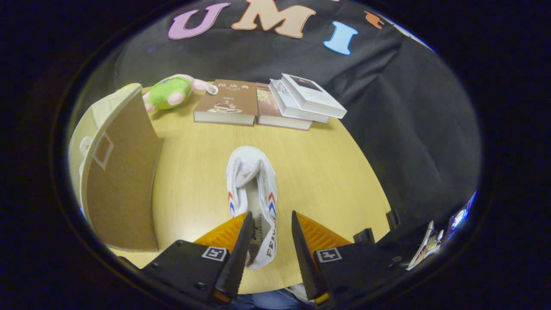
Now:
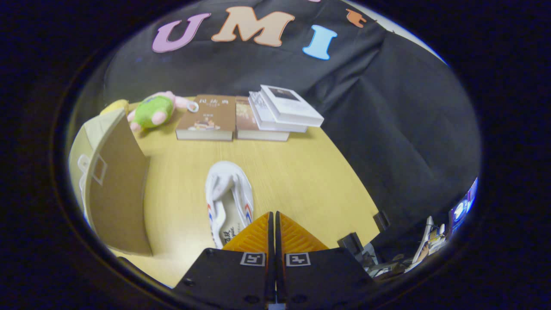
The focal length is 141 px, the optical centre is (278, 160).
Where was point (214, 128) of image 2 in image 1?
[236, 112]
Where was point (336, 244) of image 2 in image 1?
[353, 239]
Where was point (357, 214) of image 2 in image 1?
[372, 210]
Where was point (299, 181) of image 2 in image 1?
[320, 172]
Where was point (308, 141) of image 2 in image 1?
[328, 132]
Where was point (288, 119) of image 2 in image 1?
[312, 108]
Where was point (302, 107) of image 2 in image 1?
[325, 98]
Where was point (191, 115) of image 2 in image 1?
[211, 98]
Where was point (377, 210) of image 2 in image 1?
[390, 208]
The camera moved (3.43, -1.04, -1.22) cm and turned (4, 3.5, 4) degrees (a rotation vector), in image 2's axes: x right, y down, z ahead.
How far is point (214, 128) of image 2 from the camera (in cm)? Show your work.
Same point in image 1: (236, 112)
Lens distortion: too large to triangulate
Estimated depth ≈ 34.6 cm
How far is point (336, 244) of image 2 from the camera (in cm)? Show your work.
Same point in image 1: (353, 239)
Lens distortion: too large to triangulate
Estimated depth ≈ 25.1 cm
